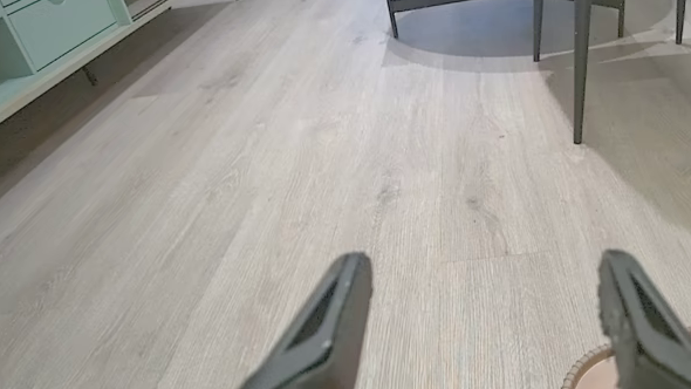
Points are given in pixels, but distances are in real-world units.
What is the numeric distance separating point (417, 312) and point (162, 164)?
810 millimetres

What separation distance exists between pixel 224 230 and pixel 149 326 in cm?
22.7

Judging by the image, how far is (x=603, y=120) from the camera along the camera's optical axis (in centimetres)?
111.0

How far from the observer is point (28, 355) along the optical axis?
0.963 m

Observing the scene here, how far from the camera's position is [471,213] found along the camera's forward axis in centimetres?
96.6

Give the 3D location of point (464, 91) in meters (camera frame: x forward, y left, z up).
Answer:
(1.385, -0.285, 0.255)

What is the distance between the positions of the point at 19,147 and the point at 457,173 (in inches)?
46.39

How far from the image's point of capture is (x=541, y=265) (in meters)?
0.814

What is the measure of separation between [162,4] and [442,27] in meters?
0.889

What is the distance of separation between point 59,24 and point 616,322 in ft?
5.758

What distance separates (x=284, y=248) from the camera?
1.019 meters

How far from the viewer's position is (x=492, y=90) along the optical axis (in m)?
1.351

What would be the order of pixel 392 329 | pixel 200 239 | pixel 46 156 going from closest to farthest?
pixel 392 329
pixel 200 239
pixel 46 156

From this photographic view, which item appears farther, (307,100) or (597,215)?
(307,100)

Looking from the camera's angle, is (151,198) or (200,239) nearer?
(200,239)

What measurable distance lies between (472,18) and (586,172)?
102.3 centimetres

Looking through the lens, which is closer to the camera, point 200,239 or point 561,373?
point 561,373

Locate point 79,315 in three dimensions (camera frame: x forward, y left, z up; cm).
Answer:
(101.6, 40.3, -18.8)

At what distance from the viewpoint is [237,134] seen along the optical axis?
145.2 cm

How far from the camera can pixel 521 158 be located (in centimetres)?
106.7

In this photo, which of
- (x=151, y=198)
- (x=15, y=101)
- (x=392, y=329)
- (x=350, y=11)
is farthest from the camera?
(x=350, y=11)

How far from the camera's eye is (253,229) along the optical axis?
3.585ft

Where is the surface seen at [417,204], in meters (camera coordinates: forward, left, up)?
(1.032, -0.127, -0.016)
